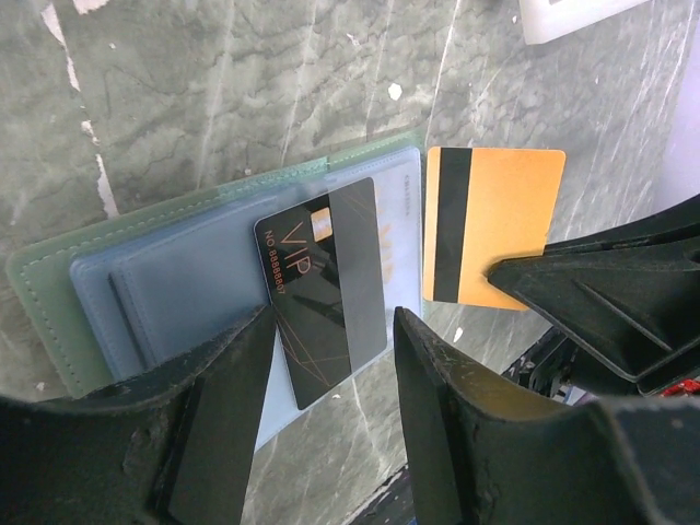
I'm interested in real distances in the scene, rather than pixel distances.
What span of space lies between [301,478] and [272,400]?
2.57 inches

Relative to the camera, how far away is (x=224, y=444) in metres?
0.10

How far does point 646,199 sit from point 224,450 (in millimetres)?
581

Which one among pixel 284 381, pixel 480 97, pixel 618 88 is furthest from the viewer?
pixel 618 88

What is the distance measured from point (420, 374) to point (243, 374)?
4.7cm

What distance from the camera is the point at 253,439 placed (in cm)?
12.4

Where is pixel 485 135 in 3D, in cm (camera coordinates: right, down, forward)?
(7.4, -7.1, 23.2)

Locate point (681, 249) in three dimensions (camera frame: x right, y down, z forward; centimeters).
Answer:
(13.2, -0.6, 16.7)

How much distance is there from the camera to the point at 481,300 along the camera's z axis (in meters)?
0.22

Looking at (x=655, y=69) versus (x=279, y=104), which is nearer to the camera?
(x=279, y=104)

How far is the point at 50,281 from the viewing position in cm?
11.2

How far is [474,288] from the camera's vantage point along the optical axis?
0.21 m

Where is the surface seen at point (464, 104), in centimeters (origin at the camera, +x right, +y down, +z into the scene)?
(5.7, -8.0, 21.3)

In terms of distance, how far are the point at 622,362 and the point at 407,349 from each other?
0.14m

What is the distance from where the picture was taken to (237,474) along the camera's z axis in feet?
0.36

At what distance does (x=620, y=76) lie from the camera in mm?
344

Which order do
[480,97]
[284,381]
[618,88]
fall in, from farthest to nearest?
[618,88] > [480,97] > [284,381]

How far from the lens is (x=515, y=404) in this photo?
6.6 centimetres

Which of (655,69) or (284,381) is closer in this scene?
(284,381)

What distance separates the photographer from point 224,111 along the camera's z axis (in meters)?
0.13

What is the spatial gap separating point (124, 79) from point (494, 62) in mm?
182

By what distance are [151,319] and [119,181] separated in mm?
40

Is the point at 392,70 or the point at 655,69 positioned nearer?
the point at 392,70
